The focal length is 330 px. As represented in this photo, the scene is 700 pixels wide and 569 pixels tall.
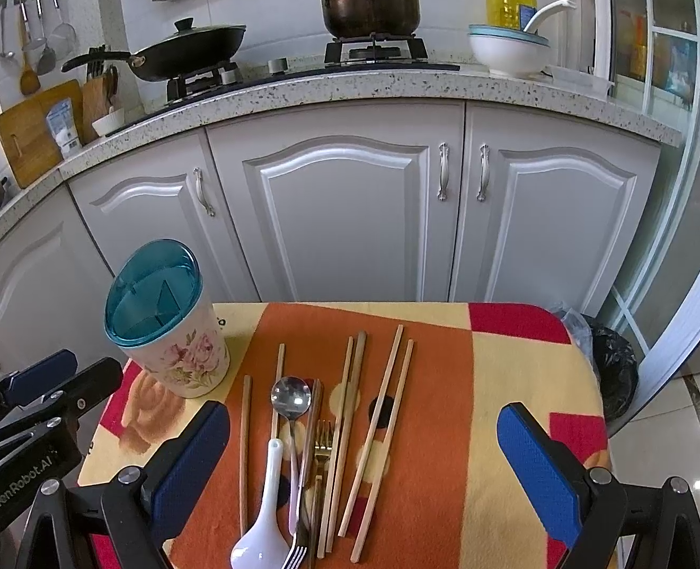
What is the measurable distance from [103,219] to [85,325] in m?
0.279

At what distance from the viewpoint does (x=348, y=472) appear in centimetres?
25.4

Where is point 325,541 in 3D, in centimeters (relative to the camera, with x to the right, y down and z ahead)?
(-2.1, 20.5, 20.4)

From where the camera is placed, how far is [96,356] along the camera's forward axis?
673mm

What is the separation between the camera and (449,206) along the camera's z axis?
56.6 centimetres

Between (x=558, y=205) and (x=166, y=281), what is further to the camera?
(x=558, y=205)

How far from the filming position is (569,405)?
0.266 meters

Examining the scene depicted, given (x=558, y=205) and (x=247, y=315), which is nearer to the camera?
(x=247, y=315)

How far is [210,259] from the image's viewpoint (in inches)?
27.38

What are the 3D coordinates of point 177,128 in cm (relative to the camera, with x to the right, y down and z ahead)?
(-30.1, -28.1, 46.9)

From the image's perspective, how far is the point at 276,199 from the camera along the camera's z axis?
58.9 centimetres

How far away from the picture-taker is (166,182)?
56.8cm

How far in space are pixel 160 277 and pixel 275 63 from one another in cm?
44.7

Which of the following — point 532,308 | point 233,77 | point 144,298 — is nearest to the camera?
point 144,298

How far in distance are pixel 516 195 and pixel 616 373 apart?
47.8cm

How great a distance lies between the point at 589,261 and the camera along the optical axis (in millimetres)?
596

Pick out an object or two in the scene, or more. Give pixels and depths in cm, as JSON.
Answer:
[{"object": "floral utensil holder", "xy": [169, 330], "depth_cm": 25.5}, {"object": "metal spoon", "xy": [291, 399], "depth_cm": 29.7}, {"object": "white ceramic spoon", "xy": [262, 526], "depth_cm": 21.2}, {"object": "black rubbish bag", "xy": [614, 362], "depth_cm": 56.8}]

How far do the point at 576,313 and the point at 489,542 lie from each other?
62.2 cm
